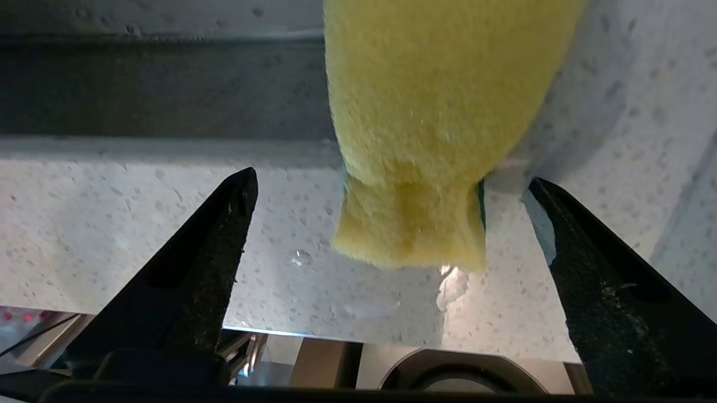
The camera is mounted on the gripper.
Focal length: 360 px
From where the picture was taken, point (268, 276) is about 174 millimeters away.
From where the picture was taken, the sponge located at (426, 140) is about 104 millimeters away.
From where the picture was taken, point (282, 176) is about 146 millimeters away.
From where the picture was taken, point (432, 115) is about 101 millimeters away.
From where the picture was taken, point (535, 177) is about 125 millimeters away.
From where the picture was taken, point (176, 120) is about 165 millimeters away.
